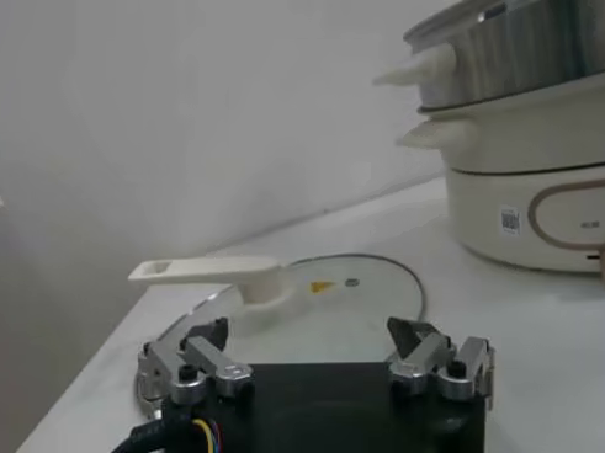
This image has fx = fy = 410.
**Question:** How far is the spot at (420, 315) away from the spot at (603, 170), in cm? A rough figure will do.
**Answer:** 16 centimeters

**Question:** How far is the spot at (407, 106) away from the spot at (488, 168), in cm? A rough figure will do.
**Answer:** 41 centimeters

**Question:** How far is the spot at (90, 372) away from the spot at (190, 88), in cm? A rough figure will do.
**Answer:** 47 centimeters

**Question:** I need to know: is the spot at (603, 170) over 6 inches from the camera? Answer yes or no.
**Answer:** Yes

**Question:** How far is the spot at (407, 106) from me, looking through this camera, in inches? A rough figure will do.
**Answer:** 28 inches

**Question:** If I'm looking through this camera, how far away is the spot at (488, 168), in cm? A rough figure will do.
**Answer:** 33 centimeters

